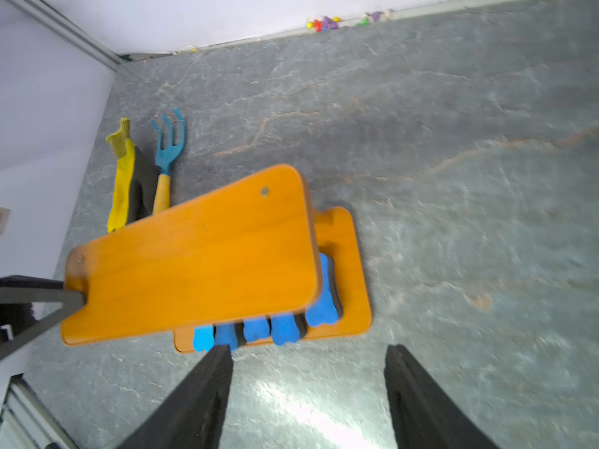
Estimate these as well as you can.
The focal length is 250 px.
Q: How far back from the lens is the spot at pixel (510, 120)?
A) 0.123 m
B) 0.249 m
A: B
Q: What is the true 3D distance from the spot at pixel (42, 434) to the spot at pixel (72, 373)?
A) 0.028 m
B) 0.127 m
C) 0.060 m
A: B
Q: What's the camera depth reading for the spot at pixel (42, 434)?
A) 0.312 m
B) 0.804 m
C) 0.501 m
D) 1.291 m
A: C
